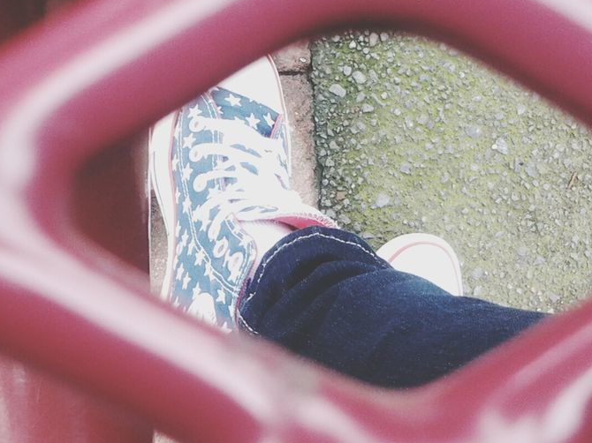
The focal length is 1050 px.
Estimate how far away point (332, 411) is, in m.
0.373
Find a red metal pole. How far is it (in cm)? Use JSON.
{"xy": [2, 395], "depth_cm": 47.1}
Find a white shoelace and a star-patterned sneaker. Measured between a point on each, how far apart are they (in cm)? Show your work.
White shoelace: at (244, 171), depth ~ 86.4 cm
Star-patterned sneaker: at (224, 191), depth ~ 86.1 cm
Difference in the image plane ~ 2.2 cm
Depth difference = 86.4 - 86.1 = 0.3 cm
Straight-line distance = sqrt(difference in the image plane**2 + depth difference**2) = sqrt(2.2**2 + 0.3**2) = 2.2 cm
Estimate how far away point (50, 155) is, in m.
0.374
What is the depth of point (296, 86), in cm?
86.1
